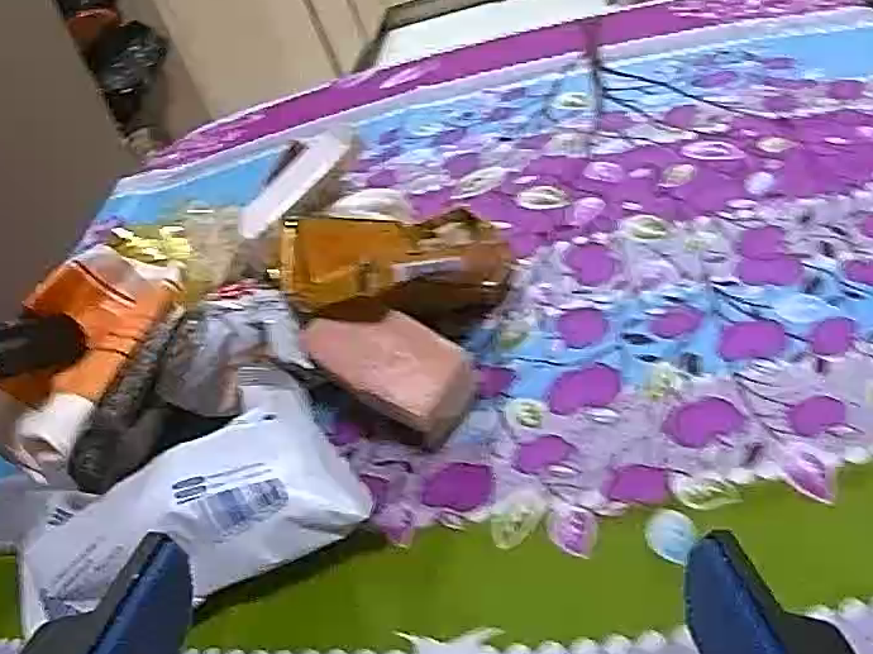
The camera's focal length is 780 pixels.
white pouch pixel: (214, 497)
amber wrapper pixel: (378, 257)
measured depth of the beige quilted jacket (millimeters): not in the image
